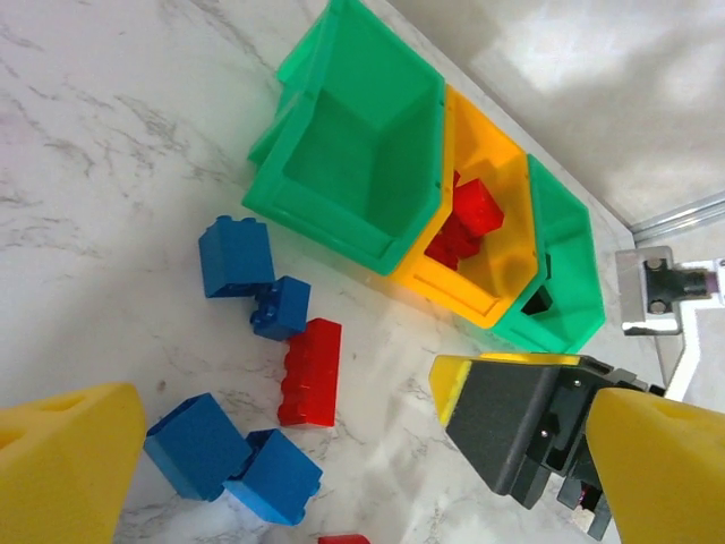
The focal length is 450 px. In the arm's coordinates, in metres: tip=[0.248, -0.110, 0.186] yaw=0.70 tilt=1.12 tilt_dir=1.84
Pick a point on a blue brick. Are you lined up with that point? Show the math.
Blue brick: pixel (195, 444)
Going straight down, the gripper lands at: (152, 440)
Error right in the image ≈ 0.020 m
Error up in the image ≈ 0.000 m
Image right, in the arm's axes = (cos(yaw), sin(yaw)) = (cos(0.70), sin(0.70)) = (0.765, 0.644)
Image up, in the arm's axes = (-sin(yaw), cos(yaw)) = (-0.644, 0.765)
Move = error right × image right + error up × image up = 0.020 × (0.765, 0.644) + 0.000 × (-0.644, 0.765) = (0.015, 0.013) m
New position = tip + move = (0.248, -0.110) + (0.015, 0.013) = (0.263, -0.097) m
Length of the move = √(0.015² + 0.013²) = 0.01985 m
Lined up (within 0.02 m)? 0.01985 < 0.02, so yes
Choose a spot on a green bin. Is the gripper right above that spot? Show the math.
Green bin: pixel (348, 158)
Going straight down, the gripper lands at: (152, 440)
Error right in the image ≈ 0.123 m
Error up in the image ≈ 0.240 m
Image right, in the arm's axes = (cos(yaw), sin(yaw)) = (cos(0.70), sin(0.70)) = (0.765, 0.644)
Image up, in the arm's axes = (-sin(yaw), cos(yaw)) = (-0.644, 0.765)
Move = error right × image right + error up × image up = 0.123 × (0.765, 0.644) + 0.240 × (-0.644, 0.765) = (-0.060, 0.263) m
New position = tip + move = (0.248, -0.110) + (-0.060, 0.263) = (0.188, 0.153) m
Length of the move = √((-0.060)² + 0.263²) = 0.270 m
Lined up (within 0.02 m)? 0.270 ≥ 0.02, so no
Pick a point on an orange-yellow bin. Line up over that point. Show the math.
Orange-yellow bin: pixel (489, 280)
Going straight down, the gripper lands at: (152, 440)
Error right in the image ≈ 0.260 m
Error up in the image ≈ 0.152 m
Image right, in the arm's axes = (cos(yaw), sin(yaw)) = (cos(0.70), sin(0.70)) = (0.765, 0.644)
Image up, in the arm's axes = (-sin(yaw), cos(yaw)) = (-0.644, 0.765)
Move = error right × image right + error up × image up = 0.260 × (0.765, 0.644) + 0.152 × (-0.644, 0.765) = (0.101, 0.284) m
New position = tip + move = (0.248, -0.110) + (0.101, 0.284) = (0.349, 0.174) m
Length of the move = √(0.101² + 0.284²) = 0.301 m
Lined up before the move (within 0.02 m)? 0.301 ≥ 0.02, so no
